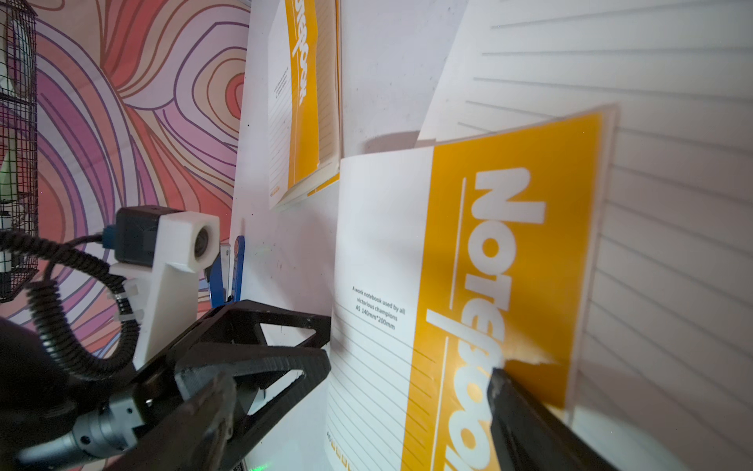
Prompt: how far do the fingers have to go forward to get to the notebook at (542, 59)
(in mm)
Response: 50mm

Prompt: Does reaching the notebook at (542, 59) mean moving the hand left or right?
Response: right

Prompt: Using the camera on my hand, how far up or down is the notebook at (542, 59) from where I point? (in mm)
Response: up: 98mm

